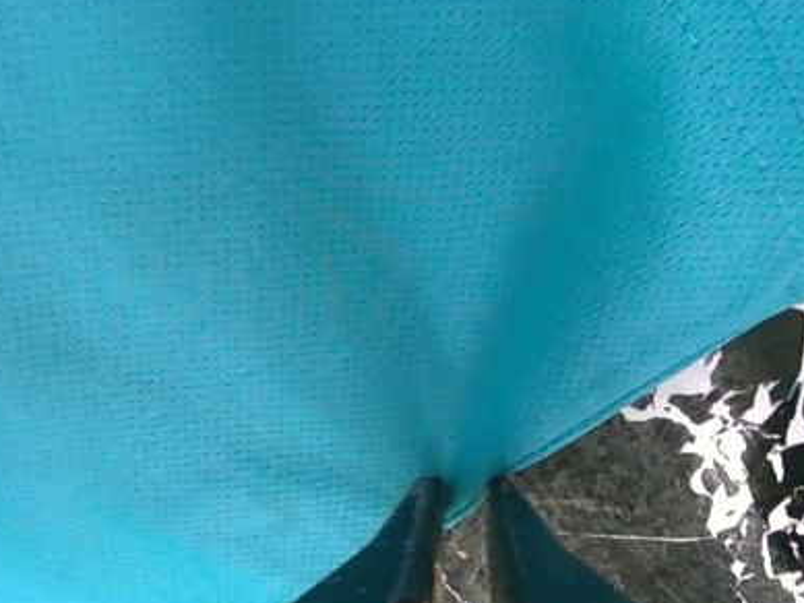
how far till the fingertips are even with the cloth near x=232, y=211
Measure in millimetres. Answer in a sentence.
To be level with the cloth, the gripper must still advance 22 millimetres.
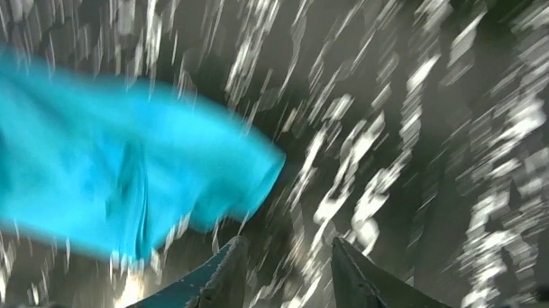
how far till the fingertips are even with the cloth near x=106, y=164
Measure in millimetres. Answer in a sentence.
To be level with the cloth, the gripper must still advance 160 millimetres.
